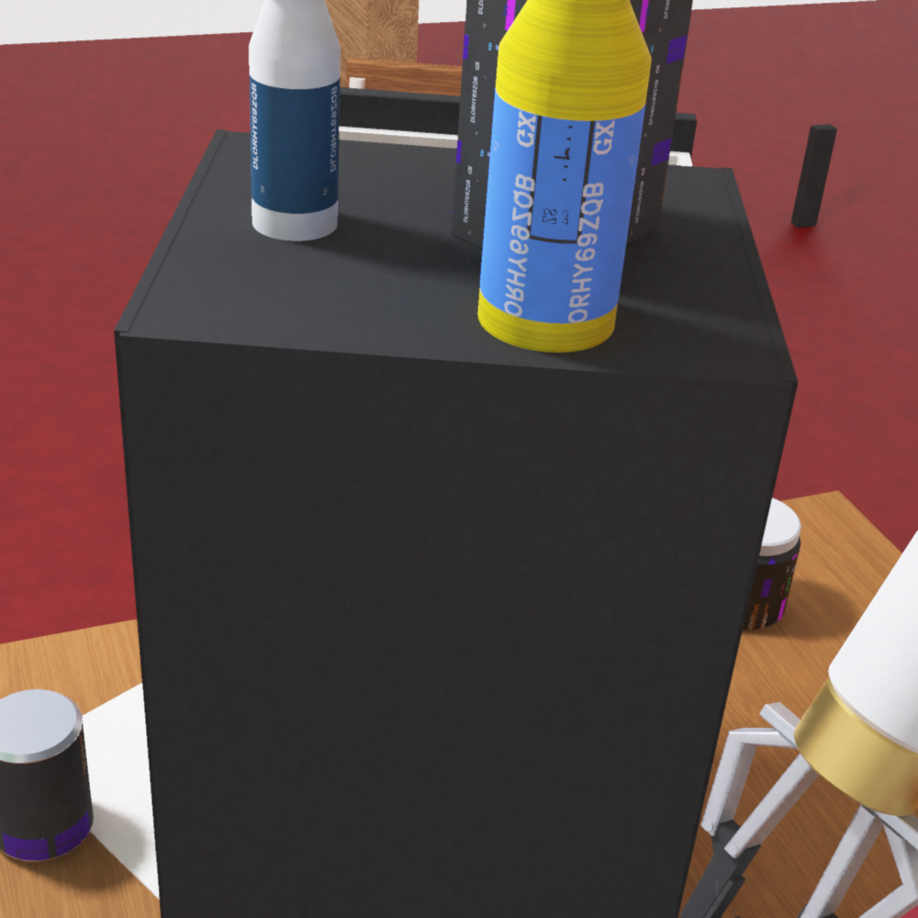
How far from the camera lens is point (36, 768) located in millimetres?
1004

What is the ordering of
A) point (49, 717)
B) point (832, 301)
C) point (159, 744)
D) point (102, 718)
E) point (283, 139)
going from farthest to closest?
point (832, 301) → point (102, 718) → point (49, 717) → point (159, 744) → point (283, 139)

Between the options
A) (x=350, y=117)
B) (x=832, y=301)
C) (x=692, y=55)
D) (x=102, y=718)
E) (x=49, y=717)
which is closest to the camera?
(x=350, y=117)

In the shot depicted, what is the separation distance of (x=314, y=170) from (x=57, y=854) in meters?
0.60

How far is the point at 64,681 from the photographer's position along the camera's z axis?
122.4cm

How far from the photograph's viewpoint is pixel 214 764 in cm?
78.7

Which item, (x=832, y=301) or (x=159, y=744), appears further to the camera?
(x=832, y=301)

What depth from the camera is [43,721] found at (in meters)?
1.03

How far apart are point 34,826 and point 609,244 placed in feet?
2.15

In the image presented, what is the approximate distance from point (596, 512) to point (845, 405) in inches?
108.59

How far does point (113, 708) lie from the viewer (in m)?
1.20

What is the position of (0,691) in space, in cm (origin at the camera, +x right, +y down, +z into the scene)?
(-38.7, 19.7, 120.8)

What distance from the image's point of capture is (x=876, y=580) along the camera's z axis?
4.641ft

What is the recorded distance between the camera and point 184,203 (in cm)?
76.2

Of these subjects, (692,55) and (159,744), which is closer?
(159,744)

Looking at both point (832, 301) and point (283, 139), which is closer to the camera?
point (283, 139)

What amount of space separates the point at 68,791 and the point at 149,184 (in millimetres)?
3300

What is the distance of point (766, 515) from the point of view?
68.4 cm

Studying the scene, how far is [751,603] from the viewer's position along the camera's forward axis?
1.31 m

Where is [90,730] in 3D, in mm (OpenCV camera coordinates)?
(-303, 223, 1174)

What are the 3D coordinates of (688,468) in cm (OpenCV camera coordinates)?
(10.7, 0.4, 66.7)

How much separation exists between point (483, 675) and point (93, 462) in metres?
2.31

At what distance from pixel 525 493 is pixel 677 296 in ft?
0.42
